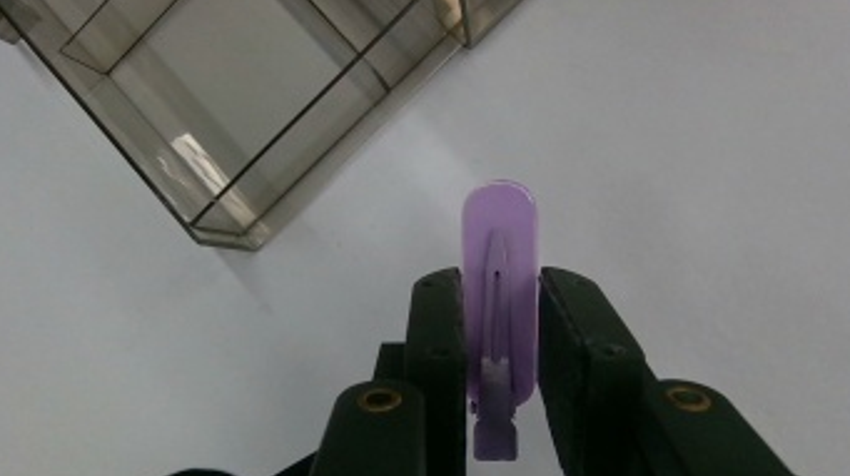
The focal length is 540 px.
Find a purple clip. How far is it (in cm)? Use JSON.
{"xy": [499, 280], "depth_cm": 8.6}
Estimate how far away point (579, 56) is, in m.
0.160
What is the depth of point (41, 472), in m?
0.175
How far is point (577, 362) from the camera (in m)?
0.075
